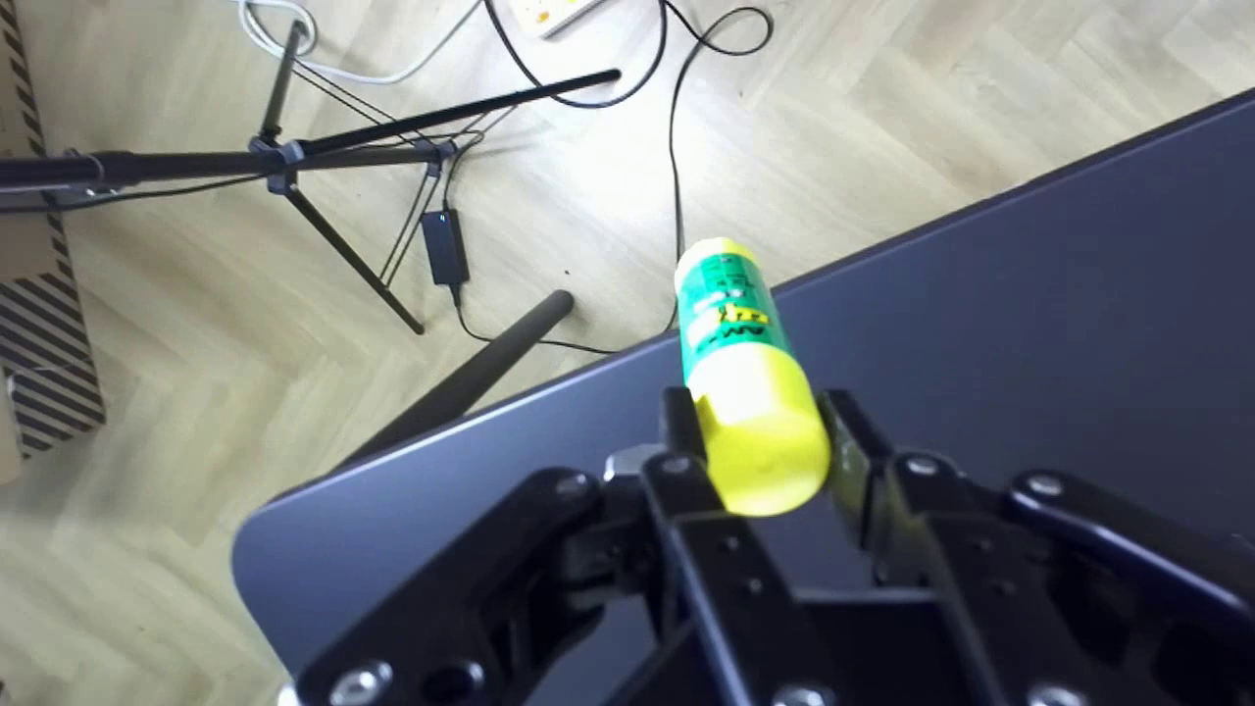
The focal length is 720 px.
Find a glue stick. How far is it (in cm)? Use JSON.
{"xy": [769, 449], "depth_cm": 15.6}
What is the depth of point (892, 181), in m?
1.017
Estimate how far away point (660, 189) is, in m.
1.075
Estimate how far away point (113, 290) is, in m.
1.296
